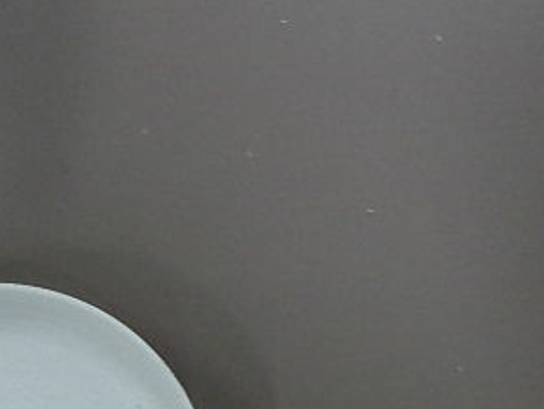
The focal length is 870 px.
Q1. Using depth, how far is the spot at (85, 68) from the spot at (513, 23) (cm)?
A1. It comes to 21.6 cm.

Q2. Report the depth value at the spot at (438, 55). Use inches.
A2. That's 17.4 in.

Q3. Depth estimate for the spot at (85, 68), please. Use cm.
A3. 43.5 cm from the camera.

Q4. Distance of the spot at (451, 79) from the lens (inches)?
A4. I'd estimate 17.4 in.

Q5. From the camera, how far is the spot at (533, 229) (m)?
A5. I'd estimate 0.439 m.

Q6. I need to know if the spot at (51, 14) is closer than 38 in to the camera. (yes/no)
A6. yes

